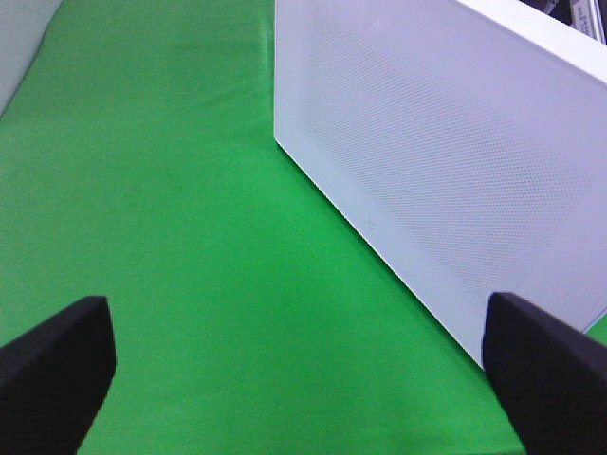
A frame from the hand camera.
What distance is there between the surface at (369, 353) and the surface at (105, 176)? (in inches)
About 13.1 inches apart.
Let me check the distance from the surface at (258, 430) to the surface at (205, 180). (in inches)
About 10.4 inches apart.
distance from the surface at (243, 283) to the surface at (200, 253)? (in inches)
Just about 2.1 inches.
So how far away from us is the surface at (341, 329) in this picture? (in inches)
It's roughly 15.5 inches from the lens.
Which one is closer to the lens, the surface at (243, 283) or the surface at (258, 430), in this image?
The surface at (258, 430), it seems.
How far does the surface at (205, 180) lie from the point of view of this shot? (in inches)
20.0 inches, roughly.
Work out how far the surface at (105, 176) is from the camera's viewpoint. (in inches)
Around 20.1 inches.
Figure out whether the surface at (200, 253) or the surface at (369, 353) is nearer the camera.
Pretty sure it's the surface at (369, 353).
